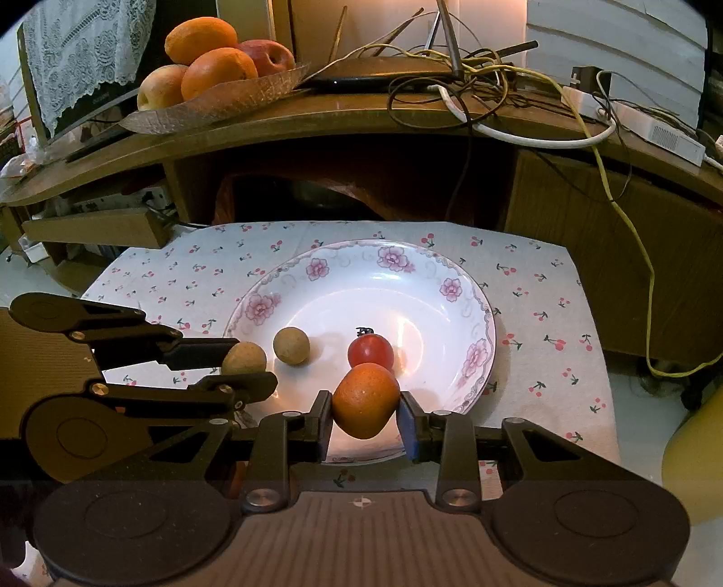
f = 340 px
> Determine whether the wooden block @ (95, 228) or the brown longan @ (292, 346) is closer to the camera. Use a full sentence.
Between the wooden block @ (95, 228) and the brown longan @ (292, 346), the one closer to the camera is the brown longan.
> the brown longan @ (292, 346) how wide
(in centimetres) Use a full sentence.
The span of the brown longan @ (292, 346) from edge to edge is 2.6 centimetres.
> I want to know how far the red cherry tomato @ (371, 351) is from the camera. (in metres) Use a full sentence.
The red cherry tomato @ (371, 351) has a depth from the camera of 0.201 metres.
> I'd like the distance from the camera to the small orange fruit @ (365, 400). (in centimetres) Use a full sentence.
Seen from the camera, the small orange fruit @ (365, 400) lies at a depth of 12.7 centimetres.
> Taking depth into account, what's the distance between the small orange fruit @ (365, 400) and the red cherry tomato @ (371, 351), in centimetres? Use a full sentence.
Measured point to point, the small orange fruit @ (365, 400) and the red cherry tomato @ (371, 351) are 7.5 centimetres apart.
